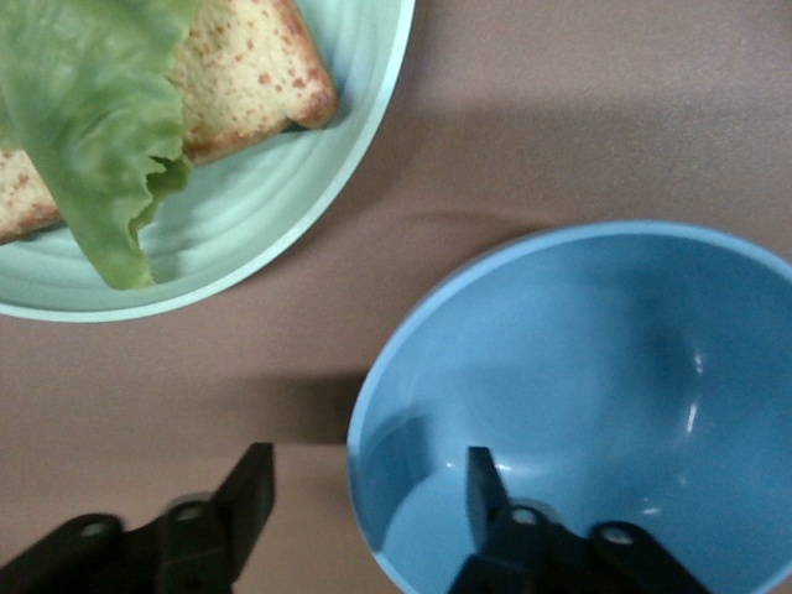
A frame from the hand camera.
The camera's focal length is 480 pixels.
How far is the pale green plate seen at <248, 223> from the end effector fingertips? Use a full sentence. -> Measured at the fingertips, my distance to the pale green plate seen at <248, 223> is 9.5 cm.
